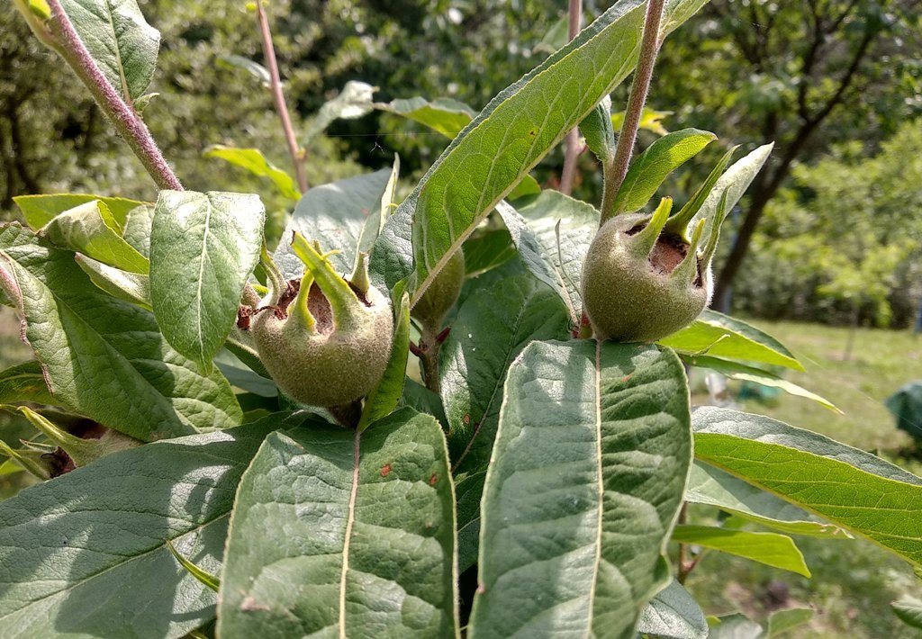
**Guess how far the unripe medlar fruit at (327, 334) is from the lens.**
Somewhere near 19.9 cm.

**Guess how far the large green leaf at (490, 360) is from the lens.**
Somewhere near 24.3 cm.

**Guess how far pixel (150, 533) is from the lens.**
Somewhere near 19.6 cm.

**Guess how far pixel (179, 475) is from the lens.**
Somewhere near 20.4 cm.

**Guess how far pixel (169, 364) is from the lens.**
Somewhere near 23.9 cm.

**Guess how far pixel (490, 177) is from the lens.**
Somewhere near 20.7 cm.

